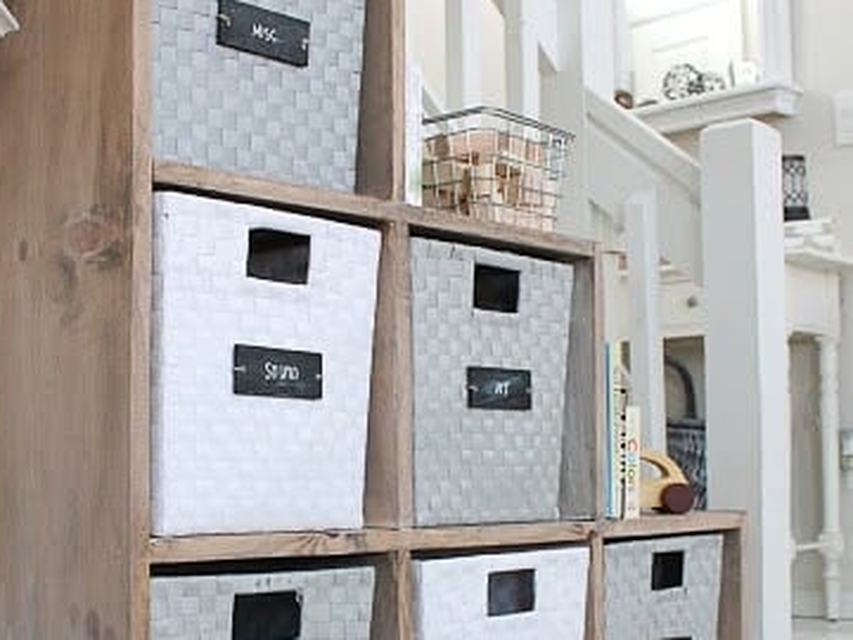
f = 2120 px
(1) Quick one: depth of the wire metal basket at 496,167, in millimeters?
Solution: 2471 millimeters.
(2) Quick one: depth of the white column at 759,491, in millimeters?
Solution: 2736 millimeters.
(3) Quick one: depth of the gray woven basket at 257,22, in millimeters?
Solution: 2105 millimeters.
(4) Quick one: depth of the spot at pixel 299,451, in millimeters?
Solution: 2136 millimeters.
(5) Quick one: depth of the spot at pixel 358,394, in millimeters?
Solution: 2198 millimeters.
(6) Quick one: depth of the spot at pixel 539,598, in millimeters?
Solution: 2378 millimeters.
